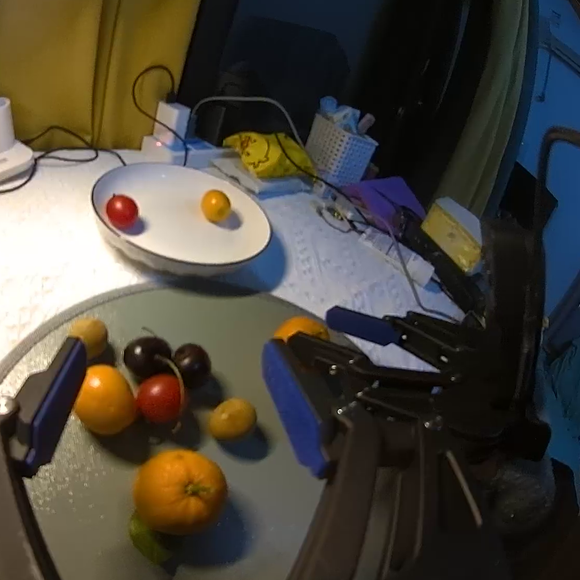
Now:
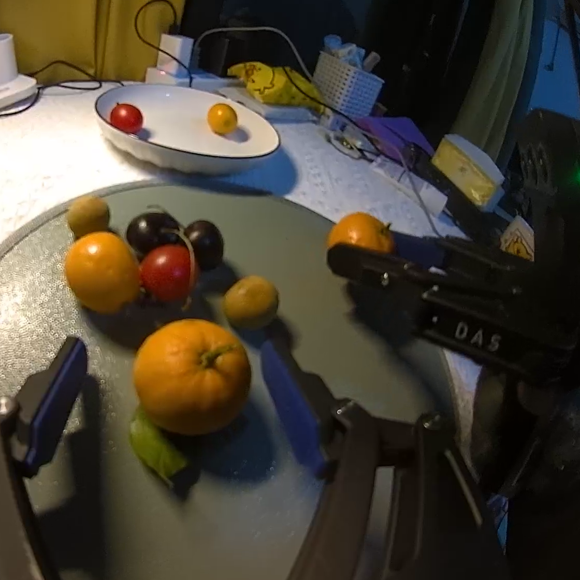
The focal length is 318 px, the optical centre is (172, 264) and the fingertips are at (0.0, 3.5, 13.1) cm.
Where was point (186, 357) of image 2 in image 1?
[175, 489]
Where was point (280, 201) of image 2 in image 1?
[267, 299]
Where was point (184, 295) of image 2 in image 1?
[175, 420]
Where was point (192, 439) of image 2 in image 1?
[179, 537]
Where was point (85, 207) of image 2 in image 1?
[85, 334]
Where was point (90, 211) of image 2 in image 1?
[90, 336]
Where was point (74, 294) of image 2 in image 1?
[80, 420]
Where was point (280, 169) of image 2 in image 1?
[270, 260]
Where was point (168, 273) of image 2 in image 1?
[161, 402]
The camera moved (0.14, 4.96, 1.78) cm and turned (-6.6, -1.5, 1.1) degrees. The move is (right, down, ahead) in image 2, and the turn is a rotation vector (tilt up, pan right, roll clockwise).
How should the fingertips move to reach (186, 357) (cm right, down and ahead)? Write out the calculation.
Match in image 1: (175, 489)
Lens distortion: too large to triangulate
Depth by eye ≈ 10.0 cm
Right of the camera = (x - centre x) · depth / focal length = (186 - 172) · 10.0 / 318 = 0.4 cm
Down from the camera = (y - centre y) · depth / focal length = (357 - 264) · 10.0 / 318 = 2.9 cm
Offset = (right, down, depth) - fingertips = (0.4, 2.9, 10.0) - (0.0, 3.5, 13.1) = (0.4, -0.6, -3.1) cm
If I closed now, would that point be between the fingertips? maybe
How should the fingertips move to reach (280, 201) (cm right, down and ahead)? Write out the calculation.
Match in image 1: (267, 299)
Lens distortion: too large to triangulate
Depth by eye ≈ 24.8 cm
Right of the camera ≈ 8.9 cm
Down from the camera ≈ -5.2 cm
Offset = (right, down, depth) - fingertips = (8.9, -5.2, 24.8) - (0.0, 3.5, 13.1) = (8.9, -8.7, 11.7) cm
If I closed now, would that point be between the fingertips? no
